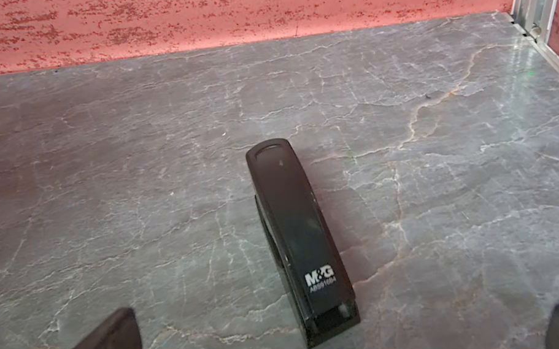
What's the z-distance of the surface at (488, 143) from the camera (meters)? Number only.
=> 0.288
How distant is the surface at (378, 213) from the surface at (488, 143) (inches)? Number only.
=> 4.0
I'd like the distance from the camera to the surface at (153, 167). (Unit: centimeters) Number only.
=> 33.2
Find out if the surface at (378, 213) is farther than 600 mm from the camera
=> No
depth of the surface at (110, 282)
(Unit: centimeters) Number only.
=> 27.0
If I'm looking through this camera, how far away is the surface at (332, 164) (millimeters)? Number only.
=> 301
